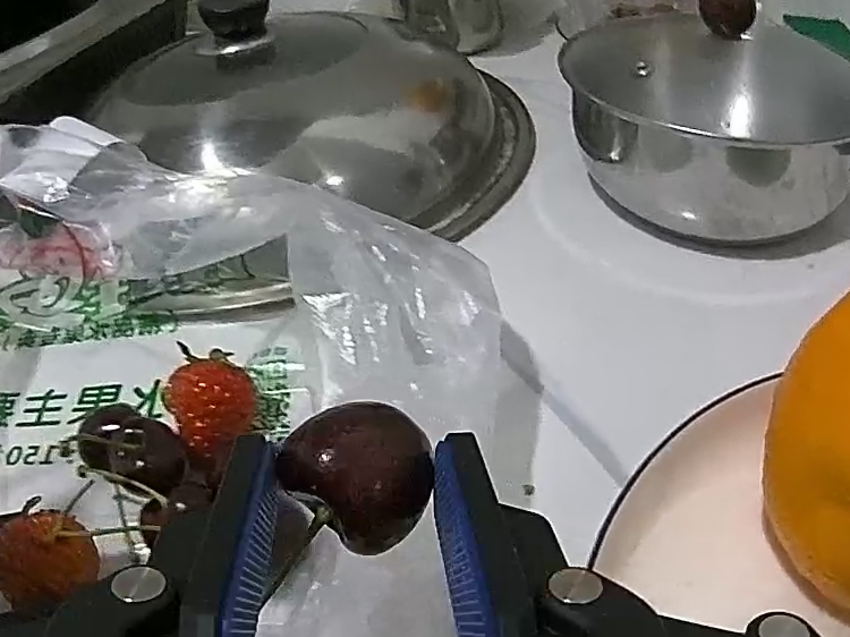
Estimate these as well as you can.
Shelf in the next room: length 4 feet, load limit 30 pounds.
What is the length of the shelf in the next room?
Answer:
4 feet
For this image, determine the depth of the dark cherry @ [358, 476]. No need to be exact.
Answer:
5 in.
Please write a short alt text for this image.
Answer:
A gripper holds a dark cherry among fruit and metal cookware.
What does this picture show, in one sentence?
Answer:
A gripper is holding a dark cherry near a plastic bag with fruit on it, a plate and some metal pots.
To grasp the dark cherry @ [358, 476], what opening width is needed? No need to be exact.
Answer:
1 in
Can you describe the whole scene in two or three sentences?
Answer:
A gripper with blue-lined fingers holds a dark cherry above a white surface. On the left, strawberries and more cherries lie on a clear plastic bag with green printing, and on the right an orange-colored round item sits on a pale, dark-rimmed plate. Shiny metal cookware with lids stands in the background.
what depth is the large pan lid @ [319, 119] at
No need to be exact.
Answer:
14 in.
